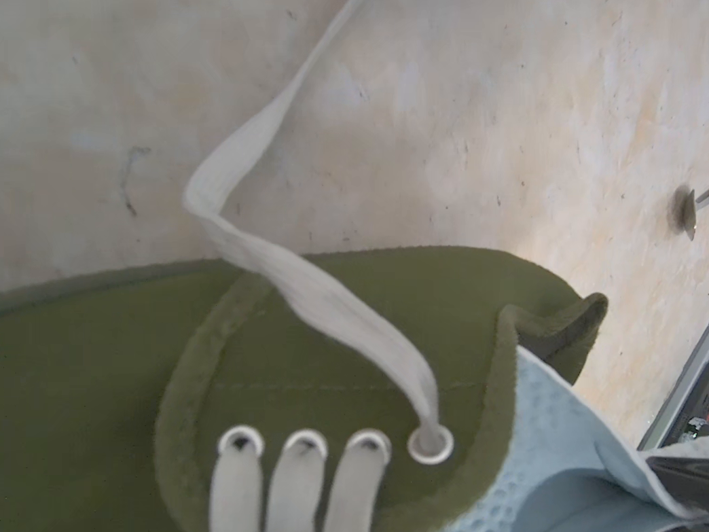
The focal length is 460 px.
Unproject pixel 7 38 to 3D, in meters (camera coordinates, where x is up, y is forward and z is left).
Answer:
(0.043, 0.110, 0.072)

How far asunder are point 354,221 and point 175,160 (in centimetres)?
6.1

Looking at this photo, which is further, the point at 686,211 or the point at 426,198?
the point at 686,211

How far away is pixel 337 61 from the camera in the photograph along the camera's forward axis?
158 millimetres

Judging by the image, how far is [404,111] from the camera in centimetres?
17.6

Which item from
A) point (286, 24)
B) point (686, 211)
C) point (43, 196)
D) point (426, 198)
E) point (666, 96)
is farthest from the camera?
point (686, 211)

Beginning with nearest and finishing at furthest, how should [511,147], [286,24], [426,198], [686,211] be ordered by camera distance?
[286,24], [426,198], [511,147], [686,211]

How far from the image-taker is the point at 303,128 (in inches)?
5.97

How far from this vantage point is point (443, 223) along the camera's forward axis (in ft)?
0.64

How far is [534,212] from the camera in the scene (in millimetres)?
233

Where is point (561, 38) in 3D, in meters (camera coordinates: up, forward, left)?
(0.101, 0.233, -0.102)

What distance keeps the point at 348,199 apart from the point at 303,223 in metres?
0.02

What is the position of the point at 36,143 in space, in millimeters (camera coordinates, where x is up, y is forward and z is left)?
(24, 113, 70)

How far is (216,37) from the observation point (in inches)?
5.31

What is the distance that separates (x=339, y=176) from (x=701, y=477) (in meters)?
0.14

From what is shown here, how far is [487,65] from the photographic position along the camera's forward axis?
20.2 cm

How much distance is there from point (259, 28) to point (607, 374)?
296 millimetres

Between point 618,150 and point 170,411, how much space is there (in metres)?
0.29

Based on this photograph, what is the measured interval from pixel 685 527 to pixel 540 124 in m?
0.17

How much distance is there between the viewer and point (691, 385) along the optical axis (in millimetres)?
409

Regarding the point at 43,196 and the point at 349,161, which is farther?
the point at 349,161

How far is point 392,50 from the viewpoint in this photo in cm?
17.1

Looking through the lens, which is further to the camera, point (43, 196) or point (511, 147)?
point (511, 147)
